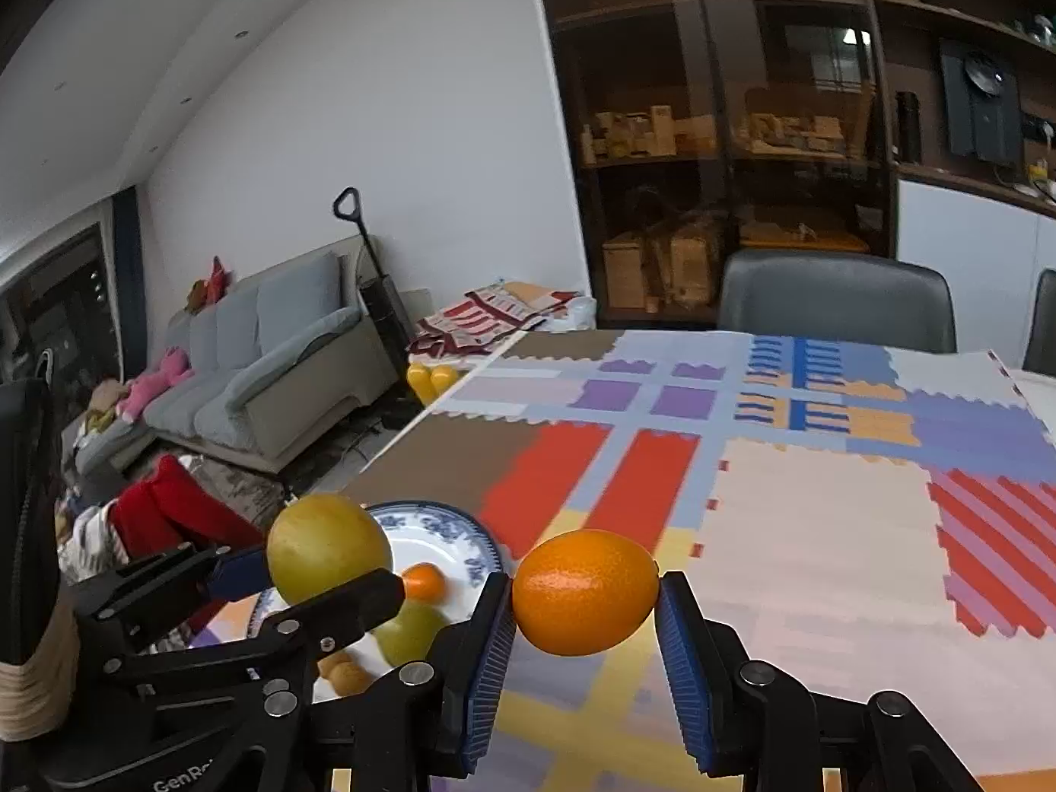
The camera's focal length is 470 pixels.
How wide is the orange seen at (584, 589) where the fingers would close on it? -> 35mm
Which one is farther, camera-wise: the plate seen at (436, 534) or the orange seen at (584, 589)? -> the plate
